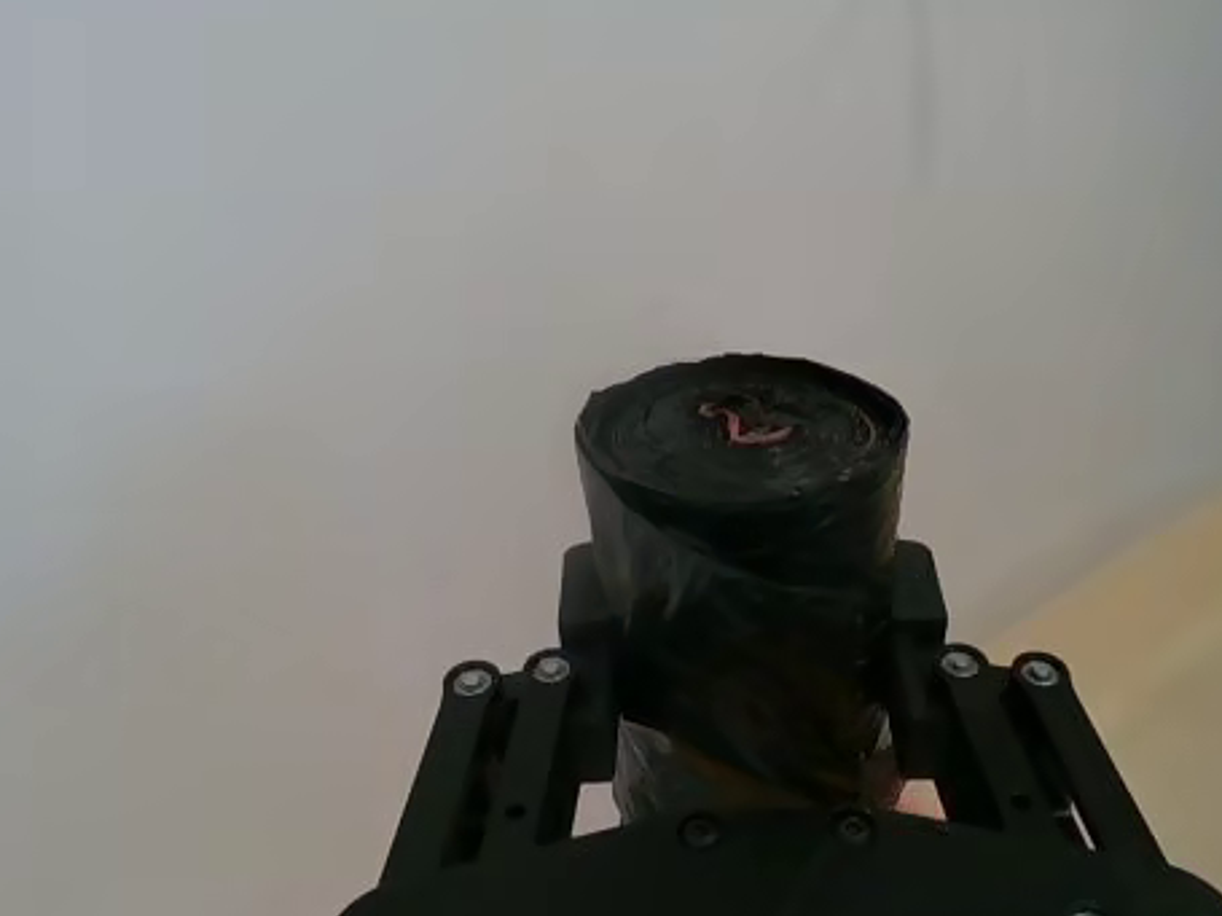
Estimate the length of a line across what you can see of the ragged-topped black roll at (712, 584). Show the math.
Physical span ≈ 4.2 cm
Edge pixels: (606, 591), (887, 573)
Span in the image = sqrt((887 - 606)^2 + (591 - 573)^2) = 282 px
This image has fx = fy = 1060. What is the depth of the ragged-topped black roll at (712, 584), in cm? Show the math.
Distance = focal length * physical span / span in the image = 1060 * 4.2 / 282 = 15.8 cm
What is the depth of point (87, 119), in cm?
31.5
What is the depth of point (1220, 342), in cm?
74.0
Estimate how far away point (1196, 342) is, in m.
0.72
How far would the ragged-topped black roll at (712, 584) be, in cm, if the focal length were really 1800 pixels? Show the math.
Distance = focal length * physical span / span in the image = 1800 * 4.2 / 282 = 26.8 cm
